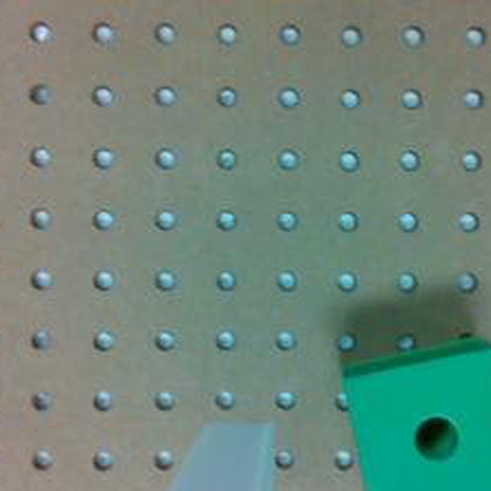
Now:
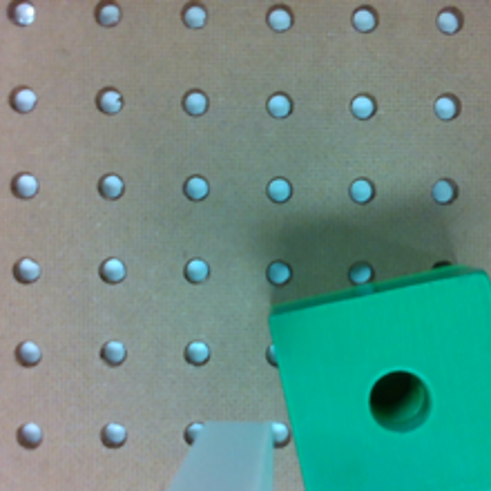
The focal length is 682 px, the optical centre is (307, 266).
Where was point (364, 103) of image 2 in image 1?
[408, 218]
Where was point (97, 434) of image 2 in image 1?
hidden
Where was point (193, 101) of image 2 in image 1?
[285, 219]
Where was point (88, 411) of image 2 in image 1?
hidden
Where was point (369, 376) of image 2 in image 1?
[414, 420]
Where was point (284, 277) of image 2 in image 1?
[349, 345]
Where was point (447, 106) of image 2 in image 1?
[469, 220]
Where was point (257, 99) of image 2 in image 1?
[332, 218]
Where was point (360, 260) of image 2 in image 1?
[405, 332]
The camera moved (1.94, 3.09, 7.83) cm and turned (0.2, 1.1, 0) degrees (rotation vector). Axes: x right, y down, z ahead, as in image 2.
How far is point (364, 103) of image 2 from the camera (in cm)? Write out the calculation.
Same point in image 1: (408, 218)
Lens distortion: small
Without the rotation = (408, 218) rotated by (-0.2, -1.1, 0) degrees = (395, 221)
Parallax in y = 221 − 103 = 118 px
Pixels from centre = 221 − 266 = -45 px
Depth = (focal length × move down − pixels from centre × move ahead) / parallax = (682 × 3.09 − (-45) × 7.83) / 118 = (2107.38 − (-352.35)) / 118 = 2459.73 / 118 = 20.8 cm
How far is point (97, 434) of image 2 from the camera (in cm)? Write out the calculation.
Same point in image 1: hidden, so can't triangulate
Depth ≈ 21.1 cm
